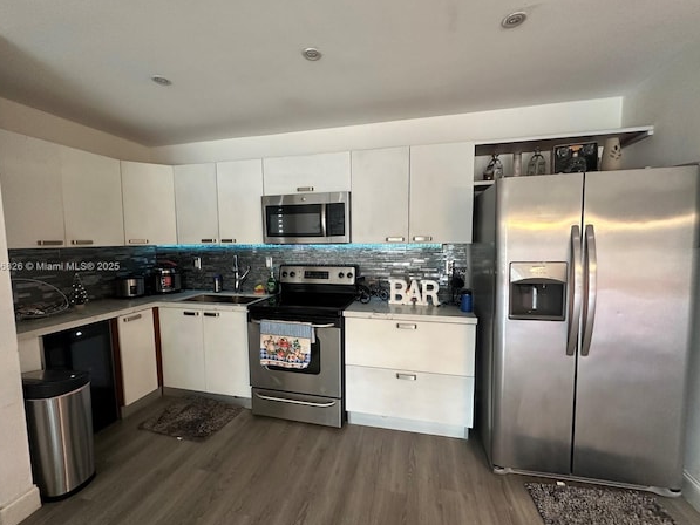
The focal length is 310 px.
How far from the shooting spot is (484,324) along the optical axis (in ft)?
6.76

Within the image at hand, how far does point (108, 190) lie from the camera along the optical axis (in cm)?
257

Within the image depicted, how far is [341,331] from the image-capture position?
2.29 metres

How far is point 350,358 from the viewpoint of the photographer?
2313mm

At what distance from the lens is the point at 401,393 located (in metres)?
2.24

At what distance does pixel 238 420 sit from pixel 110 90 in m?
2.57

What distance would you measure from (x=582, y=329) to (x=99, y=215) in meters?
3.53

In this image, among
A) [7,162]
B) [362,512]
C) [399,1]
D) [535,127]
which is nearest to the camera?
[399,1]

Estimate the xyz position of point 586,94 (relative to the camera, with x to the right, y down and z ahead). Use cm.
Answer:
(172, -122, 228)

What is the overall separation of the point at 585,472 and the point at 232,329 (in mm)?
2551

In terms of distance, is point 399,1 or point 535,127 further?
point 535,127

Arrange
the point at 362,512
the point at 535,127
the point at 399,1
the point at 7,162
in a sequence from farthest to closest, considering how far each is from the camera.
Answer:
the point at 535,127, the point at 7,162, the point at 362,512, the point at 399,1

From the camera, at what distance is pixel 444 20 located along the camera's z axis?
1447mm

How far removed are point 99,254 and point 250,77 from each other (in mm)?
2246

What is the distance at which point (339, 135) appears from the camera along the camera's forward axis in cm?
287

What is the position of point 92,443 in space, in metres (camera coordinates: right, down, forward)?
(-1.56, 1.09, 1.79)

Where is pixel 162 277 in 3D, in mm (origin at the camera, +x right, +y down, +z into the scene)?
(-1880, 149, 3013)

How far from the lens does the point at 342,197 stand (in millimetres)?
2504

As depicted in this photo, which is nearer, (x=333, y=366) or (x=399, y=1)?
(x=399, y=1)

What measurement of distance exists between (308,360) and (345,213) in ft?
3.92

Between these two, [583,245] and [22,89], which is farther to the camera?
[22,89]

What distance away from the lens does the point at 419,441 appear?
2208 mm

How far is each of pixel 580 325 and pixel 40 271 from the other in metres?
3.76
